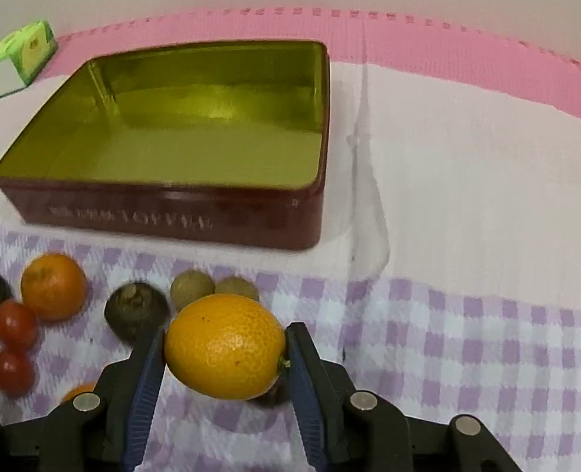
Where along the depth axis is pixel (x=367, y=290), counting from the camera? Tell me briefly.
Answer:
Pixel (x=367, y=290) is at a depth of 7.5 inches.
Looking at this photo, would you say pixel (x=183, y=284) is nearer to the camera than pixel (x=522, y=205)? True or false?
Answer:
true
Let me check the distance from pixel (x=522, y=205) to pixel (x=183, y=284). Tell me briefly.
Answer:
The distance from pixel (x=522, y=205) to pixel (x=183, y=284) is 9.5 inches.
Pixel (x=316, y=373) is how far from the camera? Tell me briefly.
Answer:
The distance from the camera to pixel (x=316, y=373) is 3.6 inches.
does pixel (x=409, y=325) sit further than 4 inches away from the lens
True or false?
Answer:
true
